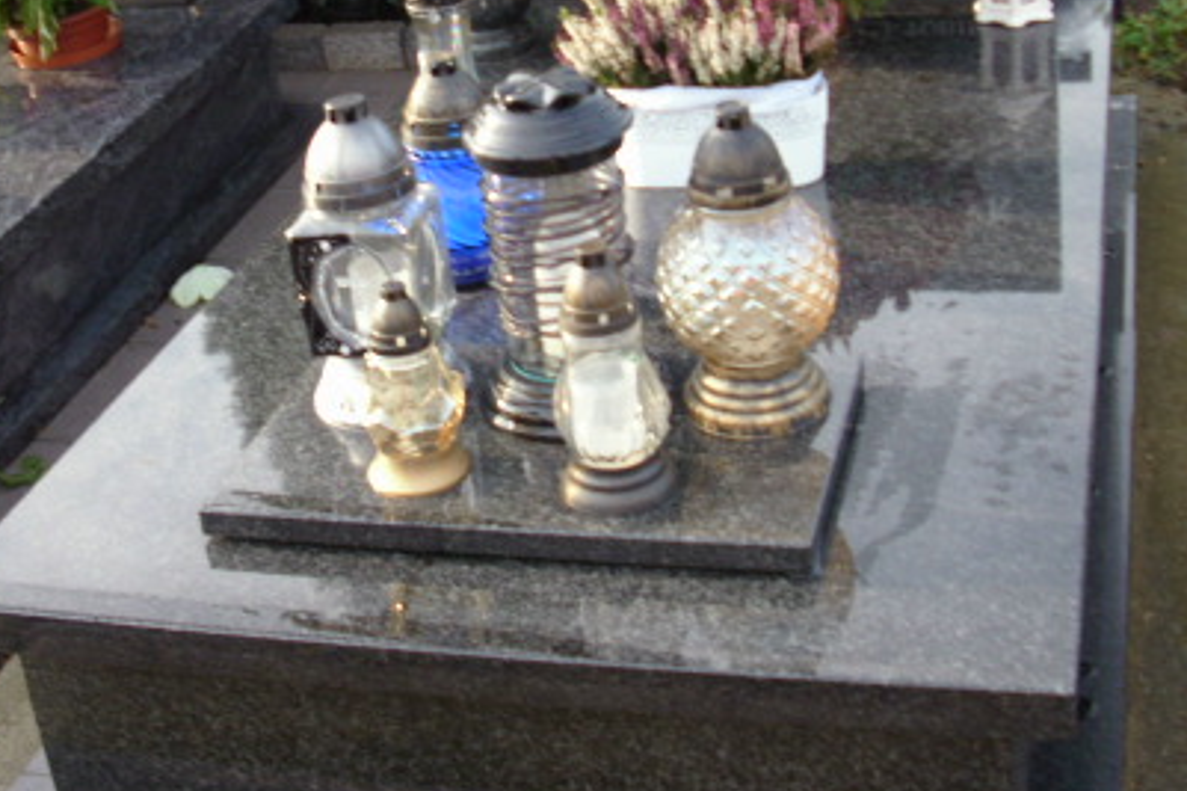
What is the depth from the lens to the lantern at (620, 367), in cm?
173.6
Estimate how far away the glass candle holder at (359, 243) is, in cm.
191.0
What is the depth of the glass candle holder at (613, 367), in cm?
173.6
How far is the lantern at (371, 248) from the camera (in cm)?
191.0
